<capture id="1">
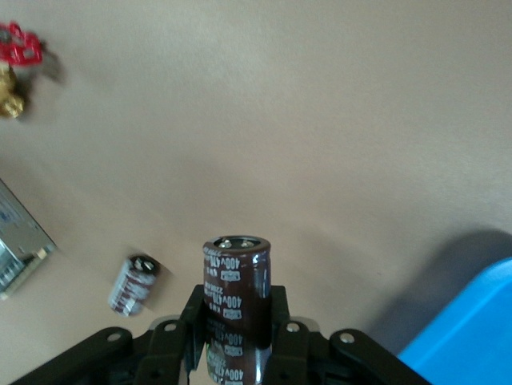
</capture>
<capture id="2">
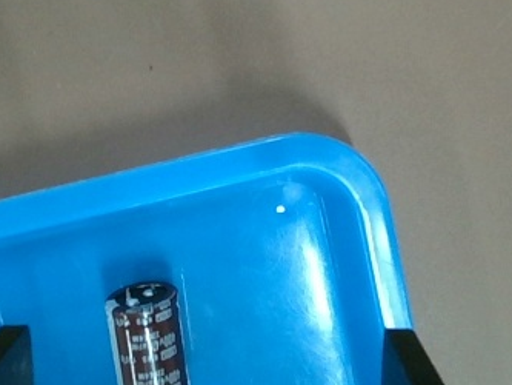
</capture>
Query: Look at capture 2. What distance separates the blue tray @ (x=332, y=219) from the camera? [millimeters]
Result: 256
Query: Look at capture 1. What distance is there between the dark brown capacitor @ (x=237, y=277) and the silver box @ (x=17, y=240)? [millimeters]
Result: 256
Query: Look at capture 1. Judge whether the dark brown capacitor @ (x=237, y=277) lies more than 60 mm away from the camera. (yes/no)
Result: Yes.
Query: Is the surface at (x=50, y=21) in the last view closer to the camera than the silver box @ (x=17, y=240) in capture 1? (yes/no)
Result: Yes.
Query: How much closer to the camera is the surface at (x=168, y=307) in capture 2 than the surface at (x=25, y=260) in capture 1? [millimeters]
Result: 46
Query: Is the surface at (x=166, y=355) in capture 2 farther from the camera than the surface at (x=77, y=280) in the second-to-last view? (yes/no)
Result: No.
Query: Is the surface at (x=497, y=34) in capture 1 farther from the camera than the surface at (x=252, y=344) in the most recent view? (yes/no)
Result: No.
